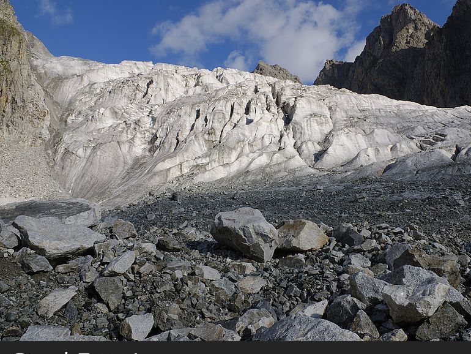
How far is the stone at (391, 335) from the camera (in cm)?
453.9
